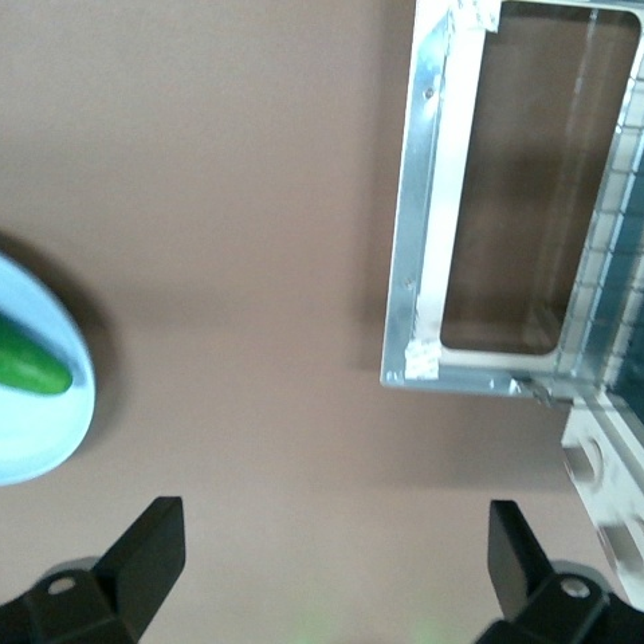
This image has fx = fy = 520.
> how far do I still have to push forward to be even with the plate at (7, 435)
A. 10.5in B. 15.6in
A
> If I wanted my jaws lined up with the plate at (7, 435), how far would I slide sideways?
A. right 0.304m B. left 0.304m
B
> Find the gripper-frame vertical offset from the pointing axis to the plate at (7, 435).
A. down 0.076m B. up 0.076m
A
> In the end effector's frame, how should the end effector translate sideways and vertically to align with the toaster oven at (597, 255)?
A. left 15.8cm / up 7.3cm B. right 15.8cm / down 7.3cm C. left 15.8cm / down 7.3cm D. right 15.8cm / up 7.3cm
D
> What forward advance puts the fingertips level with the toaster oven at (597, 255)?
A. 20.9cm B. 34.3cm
A
